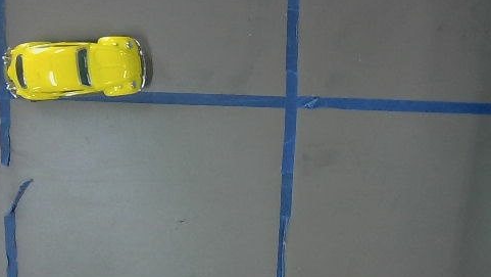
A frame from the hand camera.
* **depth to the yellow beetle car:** 14.4 inches.
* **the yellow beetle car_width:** 1.6 inches.
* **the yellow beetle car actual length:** 4.5 inches.
